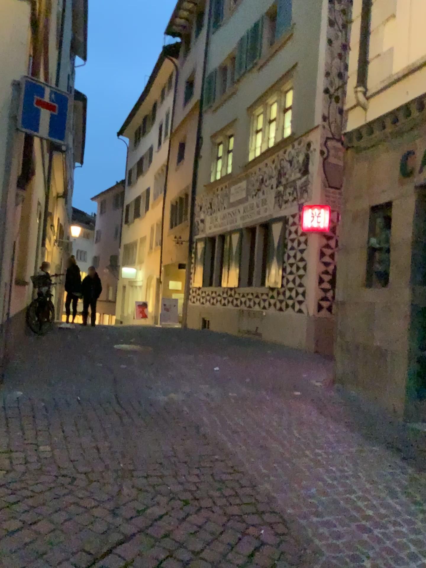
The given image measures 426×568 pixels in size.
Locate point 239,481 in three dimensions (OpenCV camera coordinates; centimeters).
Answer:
(19, 139, 318)

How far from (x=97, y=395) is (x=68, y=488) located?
1992 millimetres

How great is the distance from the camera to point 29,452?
3.20 meters

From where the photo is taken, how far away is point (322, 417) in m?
4.77

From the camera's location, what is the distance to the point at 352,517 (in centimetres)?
289

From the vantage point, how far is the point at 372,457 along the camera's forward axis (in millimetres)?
3848

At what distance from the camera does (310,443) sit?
4035 mm

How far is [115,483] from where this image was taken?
291 cm

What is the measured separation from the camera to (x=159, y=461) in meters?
3.34

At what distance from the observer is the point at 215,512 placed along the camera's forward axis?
2.73m

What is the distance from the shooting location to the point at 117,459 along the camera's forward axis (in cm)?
328

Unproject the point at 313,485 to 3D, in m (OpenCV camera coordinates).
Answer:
(0.70, 1.45, 3.25)

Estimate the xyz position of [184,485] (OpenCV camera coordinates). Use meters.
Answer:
(-0.18, 1.34, 3.01)

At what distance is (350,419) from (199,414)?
1.54 metres
